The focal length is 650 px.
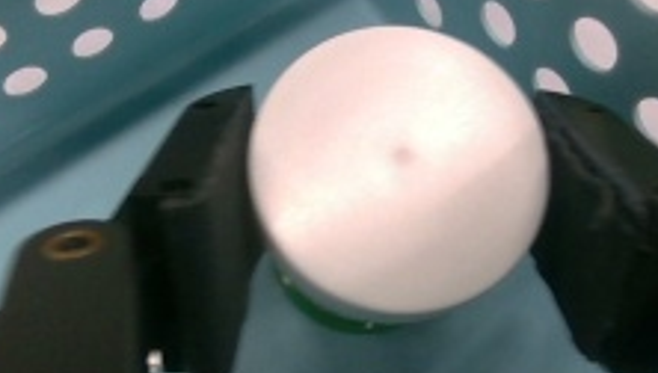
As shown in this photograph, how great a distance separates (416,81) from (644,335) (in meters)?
0.042

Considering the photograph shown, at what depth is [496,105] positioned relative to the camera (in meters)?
0.082

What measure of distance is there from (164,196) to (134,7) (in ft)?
0.212

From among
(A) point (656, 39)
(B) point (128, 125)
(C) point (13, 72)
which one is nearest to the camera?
(A) point (656, 39)

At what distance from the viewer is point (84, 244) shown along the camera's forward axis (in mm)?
75

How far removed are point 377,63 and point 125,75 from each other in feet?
0.252

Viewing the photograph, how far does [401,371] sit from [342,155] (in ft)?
0.220

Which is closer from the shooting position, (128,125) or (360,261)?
(360,261)

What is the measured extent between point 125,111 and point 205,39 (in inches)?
0.95

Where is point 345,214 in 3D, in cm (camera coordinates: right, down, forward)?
(0.2, 0.3, 7.7)

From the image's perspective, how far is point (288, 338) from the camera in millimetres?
132

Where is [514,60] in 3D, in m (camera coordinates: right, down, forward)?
(0.033, -0.023, 0.114)

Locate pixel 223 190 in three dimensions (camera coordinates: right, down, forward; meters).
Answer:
(-0.013, 0.001, 0.080)

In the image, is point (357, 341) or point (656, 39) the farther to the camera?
point (357, 341)

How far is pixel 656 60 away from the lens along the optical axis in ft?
0.280

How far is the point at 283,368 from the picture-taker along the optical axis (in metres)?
0.131

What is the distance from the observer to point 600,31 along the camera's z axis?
9.2 cm

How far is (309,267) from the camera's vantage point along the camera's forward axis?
0.246 ft

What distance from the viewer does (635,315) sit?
7.3 cm

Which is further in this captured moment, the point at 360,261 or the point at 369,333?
the point at 369,333

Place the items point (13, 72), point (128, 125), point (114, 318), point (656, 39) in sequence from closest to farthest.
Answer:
point (114, 318), point (656, 39), point (13, 72), point (128, 125)

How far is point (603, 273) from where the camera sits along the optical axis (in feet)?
0.247
